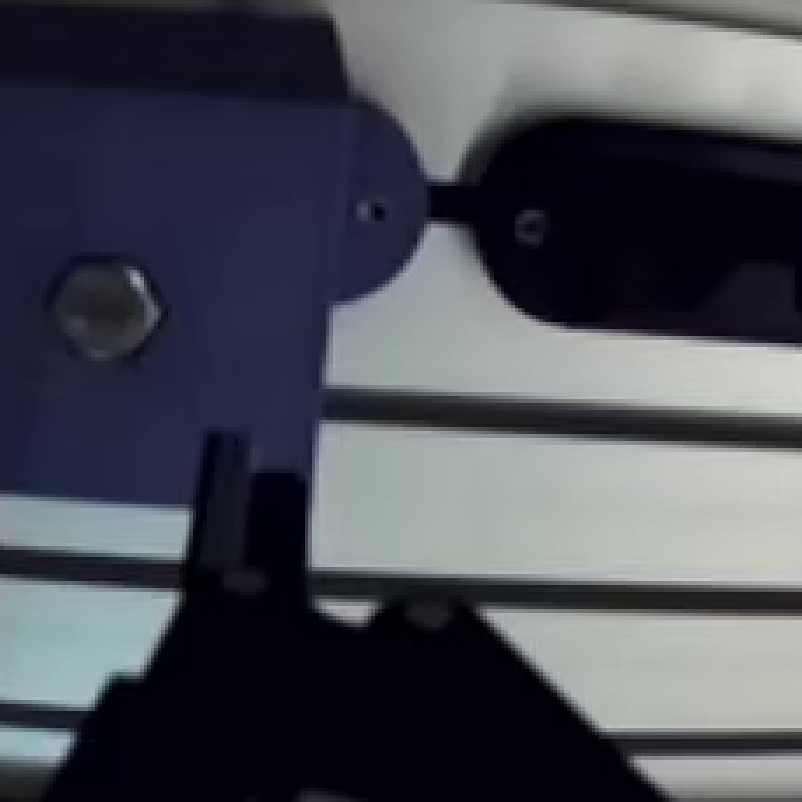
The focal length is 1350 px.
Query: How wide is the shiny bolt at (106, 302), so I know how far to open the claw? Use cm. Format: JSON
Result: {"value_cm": 1.8}
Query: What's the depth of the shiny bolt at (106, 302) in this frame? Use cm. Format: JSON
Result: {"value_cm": 21.5}
